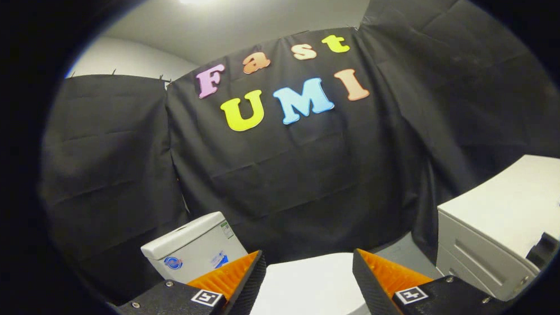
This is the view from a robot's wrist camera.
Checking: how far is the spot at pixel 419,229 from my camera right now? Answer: Approx. 0.78 metres
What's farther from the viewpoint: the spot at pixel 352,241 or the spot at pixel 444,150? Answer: The spot at pixel 352,241
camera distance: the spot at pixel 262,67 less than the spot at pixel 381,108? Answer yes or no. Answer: No
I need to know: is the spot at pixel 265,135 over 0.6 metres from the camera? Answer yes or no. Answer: Yes
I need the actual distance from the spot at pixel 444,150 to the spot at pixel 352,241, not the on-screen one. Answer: Approx. 0.85 metres
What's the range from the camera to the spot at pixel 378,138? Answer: Approx. 1.04 metres
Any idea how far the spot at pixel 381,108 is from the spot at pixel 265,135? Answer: Approx. 0.81 metres
